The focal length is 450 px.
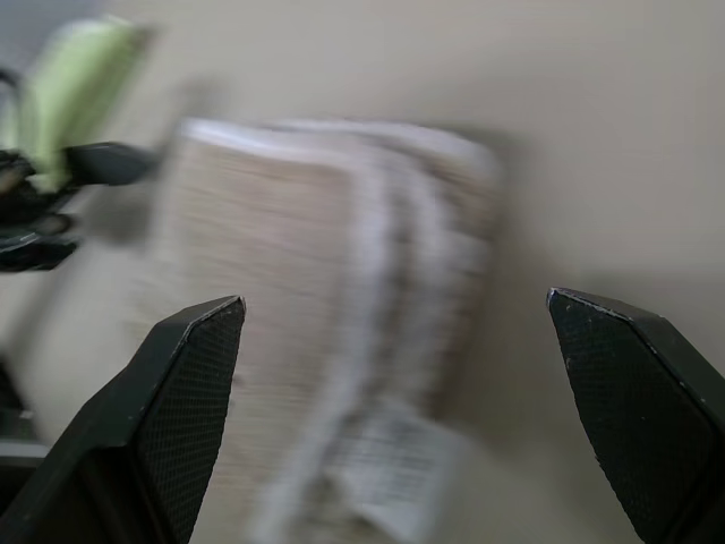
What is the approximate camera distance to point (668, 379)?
0.063m

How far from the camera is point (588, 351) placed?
0.084 meters

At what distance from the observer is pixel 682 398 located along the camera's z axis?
0.061 metres

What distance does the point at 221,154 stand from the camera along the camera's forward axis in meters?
0.152

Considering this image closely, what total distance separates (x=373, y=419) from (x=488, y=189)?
2.79 inches

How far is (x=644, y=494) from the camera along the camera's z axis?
68 mm

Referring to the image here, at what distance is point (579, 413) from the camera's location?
0.283 feet

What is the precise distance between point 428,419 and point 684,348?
2.37 inches

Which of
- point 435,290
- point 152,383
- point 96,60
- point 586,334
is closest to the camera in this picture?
point 152,383

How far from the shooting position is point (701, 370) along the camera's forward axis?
6.3 centimetres

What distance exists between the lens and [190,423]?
0.070 metres

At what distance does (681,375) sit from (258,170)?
0.392 feet

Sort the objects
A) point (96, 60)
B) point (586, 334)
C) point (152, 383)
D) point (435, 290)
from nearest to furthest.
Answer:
point (152, 383), point (586, 334), point (435, 290), point (96, 60)

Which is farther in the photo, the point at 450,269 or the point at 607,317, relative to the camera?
the point at 450,269

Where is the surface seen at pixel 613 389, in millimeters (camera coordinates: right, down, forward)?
(44, 20, 76)

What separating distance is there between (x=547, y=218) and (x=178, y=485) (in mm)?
104

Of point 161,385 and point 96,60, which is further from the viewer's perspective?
point 96,60

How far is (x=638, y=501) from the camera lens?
0.069m

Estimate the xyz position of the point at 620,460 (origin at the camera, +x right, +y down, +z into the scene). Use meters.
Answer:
(0.044, 0.032, 0.074)

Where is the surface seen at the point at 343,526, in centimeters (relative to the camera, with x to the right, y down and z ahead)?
(-0.3, 6.5, 11.3)

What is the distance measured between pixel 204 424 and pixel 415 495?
0.187ft

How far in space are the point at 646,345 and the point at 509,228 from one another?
0.057 metres
